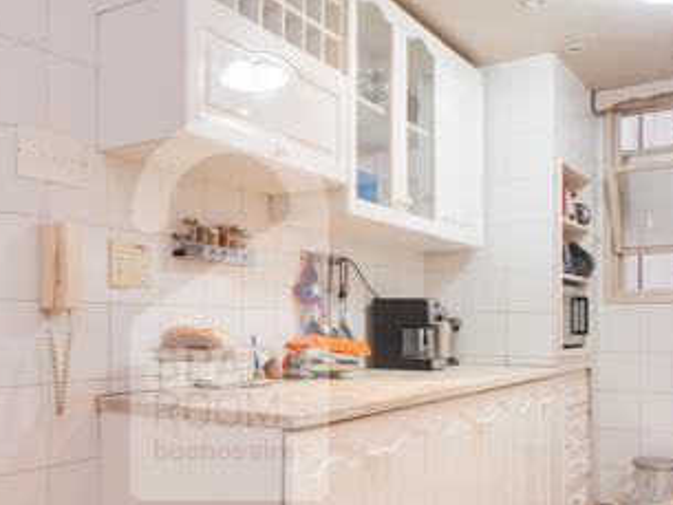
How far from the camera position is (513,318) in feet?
12.0

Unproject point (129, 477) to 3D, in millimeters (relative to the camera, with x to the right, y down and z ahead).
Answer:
(-522, 567, 1757)

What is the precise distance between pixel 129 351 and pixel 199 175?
0.62m

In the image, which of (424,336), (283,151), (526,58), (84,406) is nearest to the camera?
(84,406)

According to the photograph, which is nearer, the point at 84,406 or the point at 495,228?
the point at 84,406

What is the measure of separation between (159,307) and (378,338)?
1.35 m

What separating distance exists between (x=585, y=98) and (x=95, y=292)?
3176 millimetres

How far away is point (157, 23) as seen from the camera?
183 cm

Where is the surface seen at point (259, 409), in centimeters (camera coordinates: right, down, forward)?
(-18, 36, 164)

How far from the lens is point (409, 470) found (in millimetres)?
2028

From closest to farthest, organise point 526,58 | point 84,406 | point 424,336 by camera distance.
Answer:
1. point 84,406
2. point 424,336
3. point 526,58

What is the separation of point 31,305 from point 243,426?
582 mm

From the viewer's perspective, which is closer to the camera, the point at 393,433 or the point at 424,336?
the point at 393,433

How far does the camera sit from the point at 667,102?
419 cm

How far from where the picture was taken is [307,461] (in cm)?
158

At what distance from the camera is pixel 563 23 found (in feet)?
11.0

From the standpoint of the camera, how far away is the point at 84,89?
1872 mm

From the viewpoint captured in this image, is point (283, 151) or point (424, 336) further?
point (424, 336)

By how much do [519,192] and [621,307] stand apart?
95 centimetres

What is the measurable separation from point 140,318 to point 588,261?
2.74 meters

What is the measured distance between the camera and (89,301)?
1817 millimetres

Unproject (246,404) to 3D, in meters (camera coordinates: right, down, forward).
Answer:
(-0.22, 0.37, 1.72)

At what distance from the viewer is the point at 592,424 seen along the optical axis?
4064 mm
